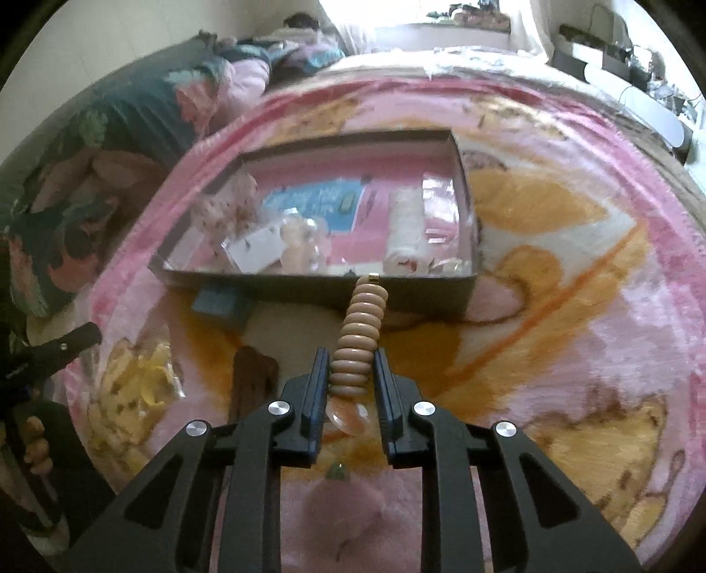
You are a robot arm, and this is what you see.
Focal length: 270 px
Please report the distance between the lens and the beige ribbed hair clip at (x=358, y=344). About 11.9 cm.
Depth estimate for the tray at (x=318, y=285), please. About 17.4 cm from the camera.
Between the point at (x=173, y=323) and the yellow packet at (x=146, y=384), which is further from where the shot was taken? That would be the point at (x=173, y=323).
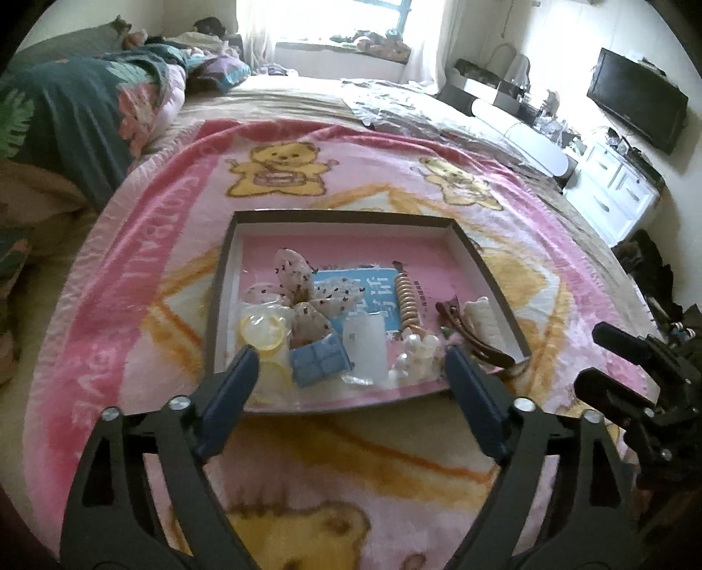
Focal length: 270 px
Please report the distance between the lens and the point at (x=279, y=377). About 19.4 cm.
Depth estimate for the pink bear blanket at (x=351, y=460), please. About 17.7 cm from the camera.
Between the blue square clip at (x=318, y=357) and the shallow box at (x=468, y=267), which is further from where the shot was taken? That would be the shallow box.
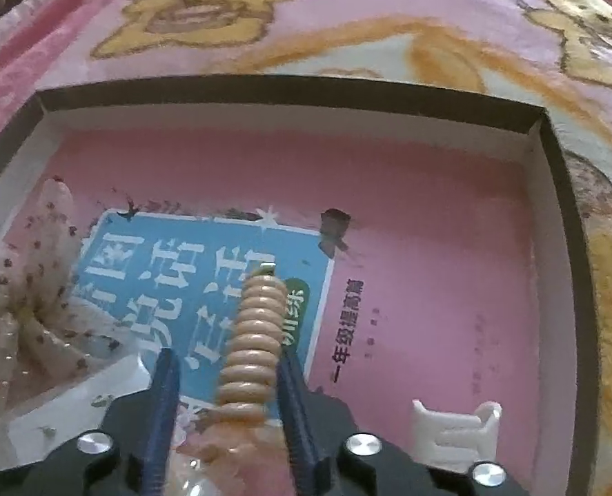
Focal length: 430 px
Please report the distance between the lens and the shallow dark-rimmed box at (x=287, y=96). About 20.6 cm.
Depth estimate for the tan ribbed hair clip at (x=252, y=350), please. About 13.4 cm from the camera.
Between the spotted sheer bow at (x=32, y=289) and the white clip at (x=455, y=422), which is further from where the shot was taken? That would be the spotted sheer bow.
